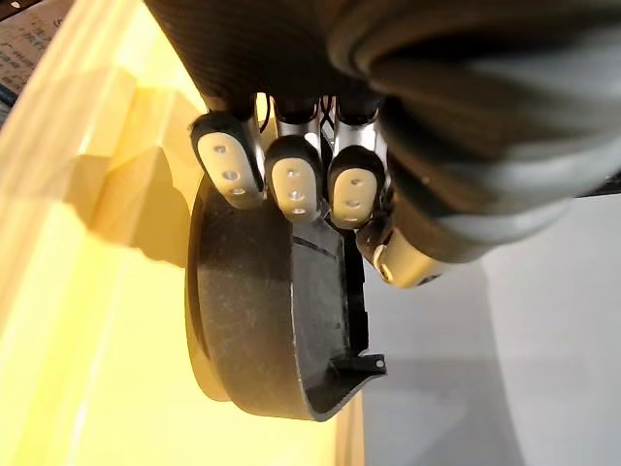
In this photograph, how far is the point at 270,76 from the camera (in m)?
0.071

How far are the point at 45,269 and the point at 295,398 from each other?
10.0 centimetres

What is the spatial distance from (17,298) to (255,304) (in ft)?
0.233

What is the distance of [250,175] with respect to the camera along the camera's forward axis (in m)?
0.104

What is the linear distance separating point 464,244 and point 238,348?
0.332ft

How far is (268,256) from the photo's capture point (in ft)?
0.408

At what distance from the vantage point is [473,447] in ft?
2.054

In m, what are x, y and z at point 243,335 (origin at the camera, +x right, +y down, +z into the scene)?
(-0.033, 0.041, 0.124)

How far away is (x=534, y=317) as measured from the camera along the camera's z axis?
2.255 feet

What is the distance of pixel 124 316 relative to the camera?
3.85 inches

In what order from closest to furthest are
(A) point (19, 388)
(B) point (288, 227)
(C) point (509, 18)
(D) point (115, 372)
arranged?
(C) point (509, 18) < (A) point (19, 388) < (D) point (115, 372) < (B) point (288, 227)

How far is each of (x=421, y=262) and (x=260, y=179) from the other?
6.4 cm

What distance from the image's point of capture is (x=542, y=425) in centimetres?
61.4

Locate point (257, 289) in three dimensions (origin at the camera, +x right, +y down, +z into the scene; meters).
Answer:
(-0.026, 0.021, 0.123)

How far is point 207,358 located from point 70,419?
60 mm

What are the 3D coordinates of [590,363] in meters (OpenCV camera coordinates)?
(0.588, 0.270, 0.634)

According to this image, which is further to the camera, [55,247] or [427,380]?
[427,380]

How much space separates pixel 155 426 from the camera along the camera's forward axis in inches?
4.28

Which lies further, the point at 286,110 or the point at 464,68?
the point at 286,110

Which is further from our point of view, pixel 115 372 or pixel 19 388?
pixel 115 372

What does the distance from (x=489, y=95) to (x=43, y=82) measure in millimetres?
135

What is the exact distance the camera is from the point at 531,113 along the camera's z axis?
0.042 metres

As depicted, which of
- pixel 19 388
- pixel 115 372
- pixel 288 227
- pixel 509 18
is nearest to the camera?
pixel 509 18
